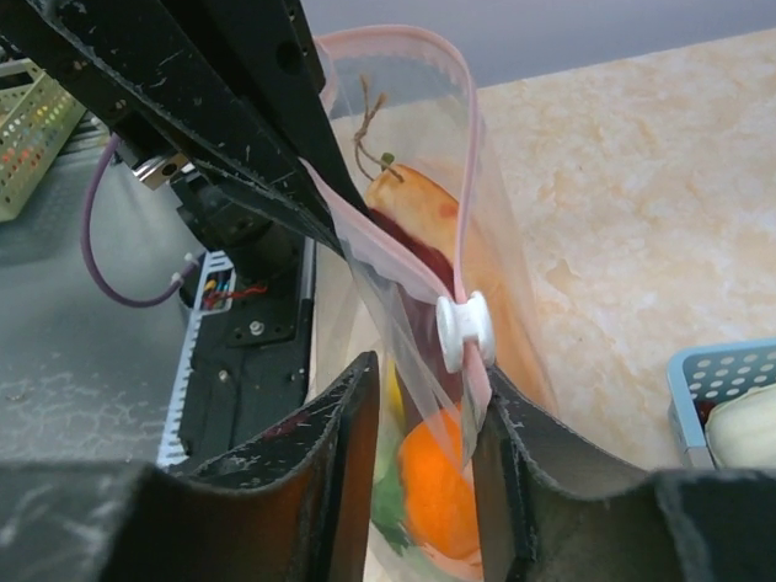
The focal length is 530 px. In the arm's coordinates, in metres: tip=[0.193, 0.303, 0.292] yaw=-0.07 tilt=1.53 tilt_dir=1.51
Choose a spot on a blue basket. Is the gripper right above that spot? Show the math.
Blue basket: pixel (715, 372)
Going straight down, the gripper lands at: (490, 564)
Gap right in the picture ≈ 0.162 m
Gap up in the picture ≈ 0.102 m
Picture right, in the arm's axes = (cos(yaw), sin(yaw)) = (cos(-0.07), sin(-0.07)) = (0.998, -0.070)
Picture up, in the arm's axes = (-sin(yaw), cos(yaw)) = (0.070, 0.998)
Move = gap right × picture right + gap up × picture up = 0.162 × (0.998, -0.070) + 0.102 × (0.070, 0.998) = (0.169, 0.090) m
Target = tip + move = (0.193, 0.303) + (0.169, 0.090) = (0.362, 0.393) m
Distance to move = √(0.169² + 0.090²) = 0.191 m
Lined up (within 0.02 m)? 0.191 ≥ 0.02, so no
